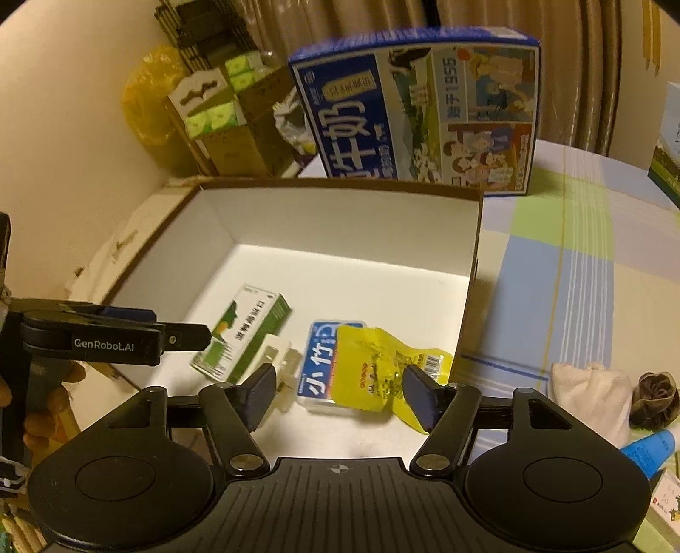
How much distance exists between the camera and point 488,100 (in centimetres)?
28.1

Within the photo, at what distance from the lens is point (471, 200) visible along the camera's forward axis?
0.25 metres

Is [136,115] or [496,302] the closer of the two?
[496,302]

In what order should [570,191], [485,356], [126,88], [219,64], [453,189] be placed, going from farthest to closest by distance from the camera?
[219,64], [126,88], [570,191], [485,356], [453,189]

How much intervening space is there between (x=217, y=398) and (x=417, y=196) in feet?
0.79

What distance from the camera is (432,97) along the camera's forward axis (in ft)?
0.96

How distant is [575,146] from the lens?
100.4 centimetres

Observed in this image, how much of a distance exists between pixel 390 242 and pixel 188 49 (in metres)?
1.64

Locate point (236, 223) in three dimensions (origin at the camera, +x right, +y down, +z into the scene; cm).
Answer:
(-13.9, -9.3, 41.2)

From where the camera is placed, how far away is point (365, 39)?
0.875 ft

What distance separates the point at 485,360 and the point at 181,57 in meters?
1.68

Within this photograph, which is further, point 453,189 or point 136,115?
point 136,115

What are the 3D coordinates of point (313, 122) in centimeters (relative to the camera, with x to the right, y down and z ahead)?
(-3.1, -20.0, 33.7)

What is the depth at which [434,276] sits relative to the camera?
0.34 meters

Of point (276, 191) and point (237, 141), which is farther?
point (237, 141)

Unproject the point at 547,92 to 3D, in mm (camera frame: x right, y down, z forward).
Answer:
(908, -868, 957)

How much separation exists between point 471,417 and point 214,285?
1.317ft

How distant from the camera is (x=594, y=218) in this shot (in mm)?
328

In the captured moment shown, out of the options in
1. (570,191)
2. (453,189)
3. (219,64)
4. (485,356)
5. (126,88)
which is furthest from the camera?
(219,64)

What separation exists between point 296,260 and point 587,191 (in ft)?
1.48

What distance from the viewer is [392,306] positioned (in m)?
0.33

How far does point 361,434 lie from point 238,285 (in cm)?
24.9

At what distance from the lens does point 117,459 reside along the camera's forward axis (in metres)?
0.05
